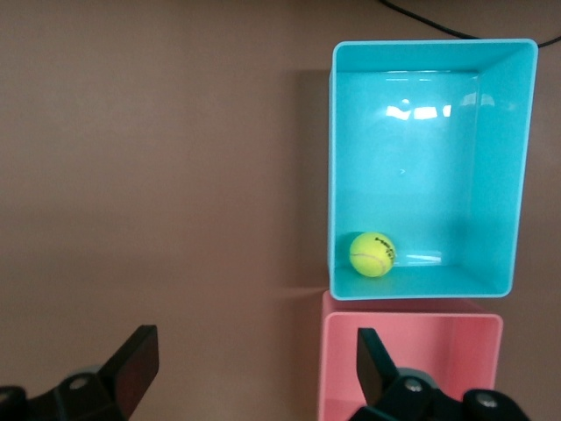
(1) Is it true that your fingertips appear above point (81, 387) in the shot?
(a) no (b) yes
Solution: b
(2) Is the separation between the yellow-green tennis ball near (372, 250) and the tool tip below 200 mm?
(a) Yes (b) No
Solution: b
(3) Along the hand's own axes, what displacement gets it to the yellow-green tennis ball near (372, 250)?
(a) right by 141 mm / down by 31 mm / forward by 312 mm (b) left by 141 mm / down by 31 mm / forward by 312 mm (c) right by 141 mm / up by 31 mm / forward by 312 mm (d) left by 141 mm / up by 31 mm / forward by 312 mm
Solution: a
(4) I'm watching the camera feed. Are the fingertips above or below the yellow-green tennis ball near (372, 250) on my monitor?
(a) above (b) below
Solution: b
